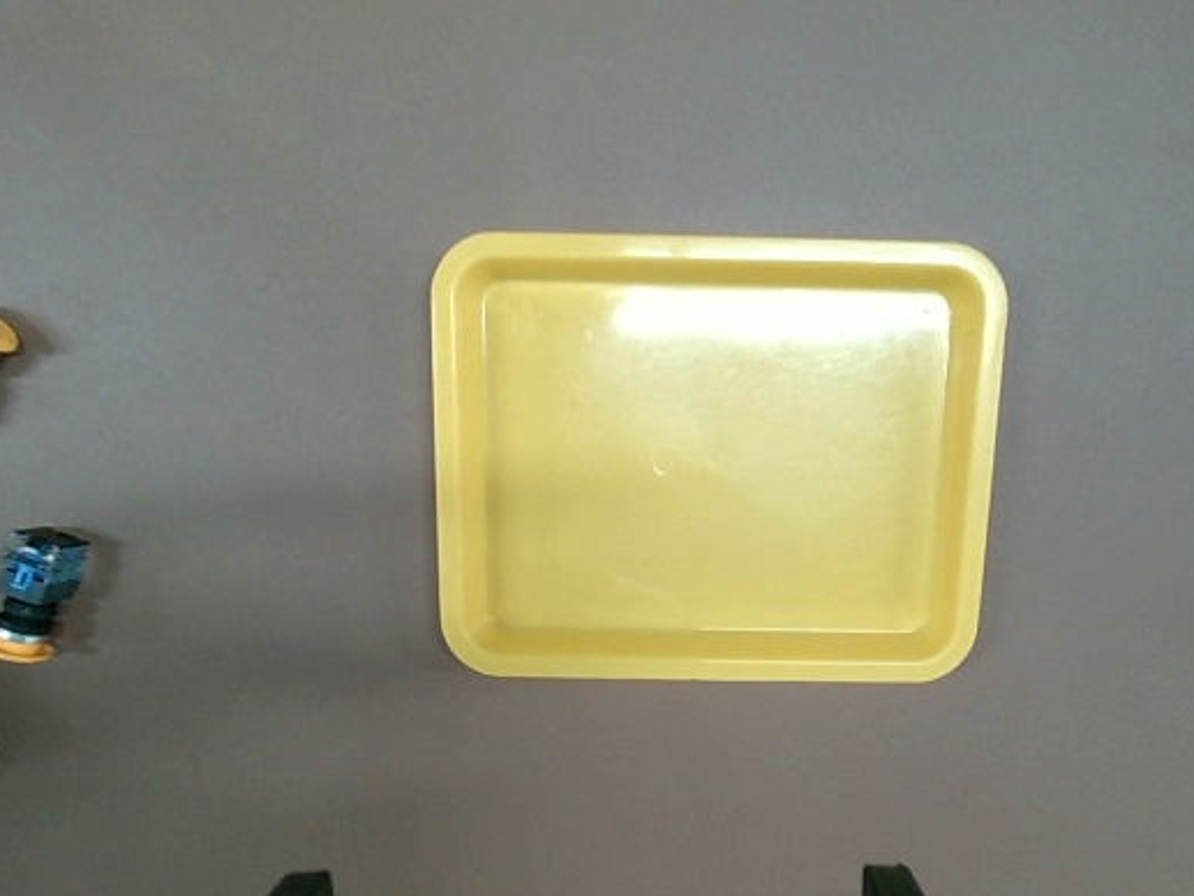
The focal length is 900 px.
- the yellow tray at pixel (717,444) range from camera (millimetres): 555
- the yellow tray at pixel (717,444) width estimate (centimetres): 33
